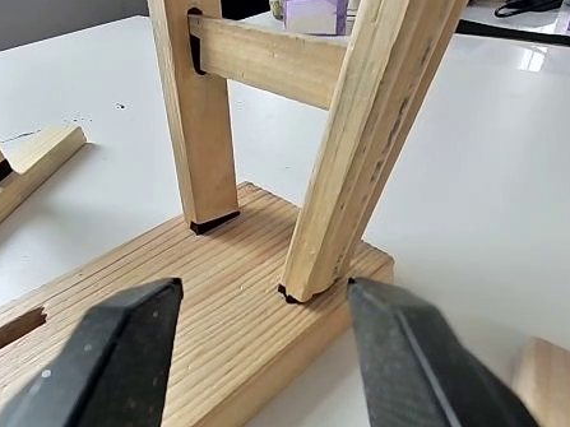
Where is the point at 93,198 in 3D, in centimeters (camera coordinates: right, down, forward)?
(-15.7, -1.2, 32.0)

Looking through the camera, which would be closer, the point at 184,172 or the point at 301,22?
the point at 184,172

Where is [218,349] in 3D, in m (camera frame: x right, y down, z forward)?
(-0.030, 0.061, 0.165)

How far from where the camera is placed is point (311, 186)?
163mm

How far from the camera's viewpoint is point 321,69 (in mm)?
157

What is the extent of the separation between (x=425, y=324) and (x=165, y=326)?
5.7cm

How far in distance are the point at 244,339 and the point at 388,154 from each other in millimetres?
100

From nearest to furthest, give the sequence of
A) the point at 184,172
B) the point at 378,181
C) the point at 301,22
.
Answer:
the point at 378,181 → the point at 184,172 → the point at 301,22

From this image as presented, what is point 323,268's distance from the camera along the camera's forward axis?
0.585 feet

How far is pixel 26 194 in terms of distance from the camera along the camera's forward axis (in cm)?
32.4

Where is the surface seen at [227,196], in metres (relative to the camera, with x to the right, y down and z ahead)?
(-0.036, -0.010, 0.247)

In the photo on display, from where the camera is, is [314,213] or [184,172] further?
[184,172]

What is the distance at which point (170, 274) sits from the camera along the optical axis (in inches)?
8.31

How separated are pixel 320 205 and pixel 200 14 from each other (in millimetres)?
114

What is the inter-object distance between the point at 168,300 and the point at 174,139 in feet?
0.50

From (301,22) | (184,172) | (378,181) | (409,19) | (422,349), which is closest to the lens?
(422,349)

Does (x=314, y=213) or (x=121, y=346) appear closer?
(x=121, y=346)

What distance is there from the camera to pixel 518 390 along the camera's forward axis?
0.16 metres

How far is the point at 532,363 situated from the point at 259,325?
0.394 ft

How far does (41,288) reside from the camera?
206mm

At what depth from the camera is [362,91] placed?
134 mm

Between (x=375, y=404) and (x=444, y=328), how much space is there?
0.03 metres

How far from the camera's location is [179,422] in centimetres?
13.8
